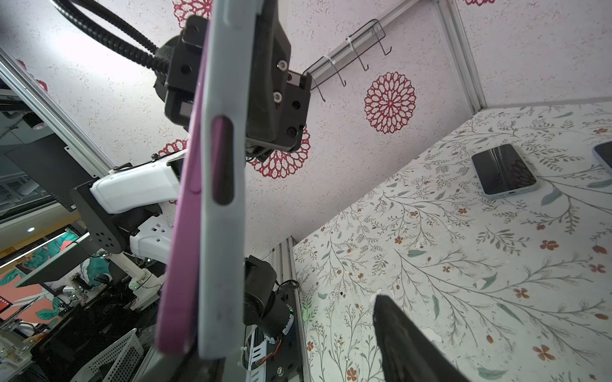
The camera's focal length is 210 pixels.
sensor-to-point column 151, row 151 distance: 62 centimeters.
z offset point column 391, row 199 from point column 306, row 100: 39 centimeters.
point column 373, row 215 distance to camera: 56 centimeters.
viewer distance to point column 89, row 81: 56 centimeters.
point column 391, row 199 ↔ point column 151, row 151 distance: 68 centimeters.
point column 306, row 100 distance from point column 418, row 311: 32 centimeters.
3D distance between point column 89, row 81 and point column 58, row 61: 7 centimeters.
